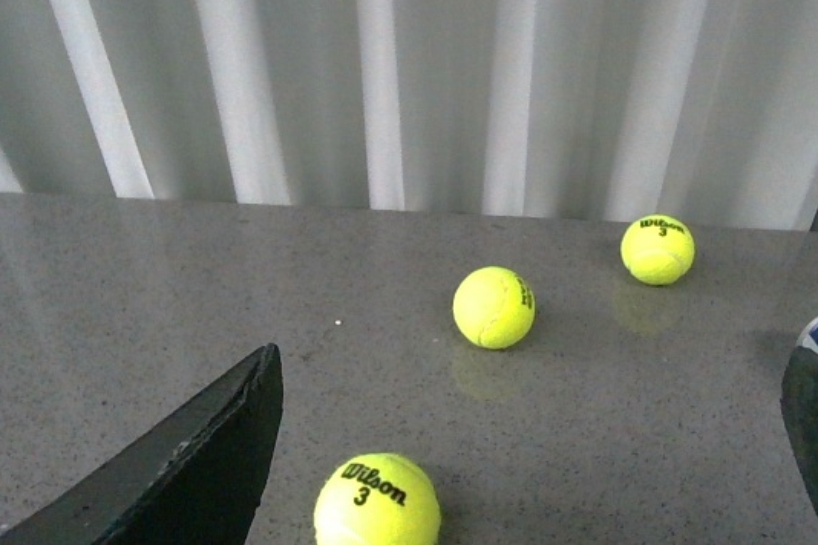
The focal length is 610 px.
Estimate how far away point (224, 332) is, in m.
0.508
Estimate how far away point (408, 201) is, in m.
0.702
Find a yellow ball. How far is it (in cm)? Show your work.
Location: (377, 513)
Edge pixels: (314, 520), (440, 520)
Span in pixels = 440 - 314 = 126 px
Physical span ≈ 6.7 cm
Distance = focal length × physical span / span in pixels = 610 × 6.7 / 126 = 32.4 cm
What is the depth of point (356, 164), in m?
0.701
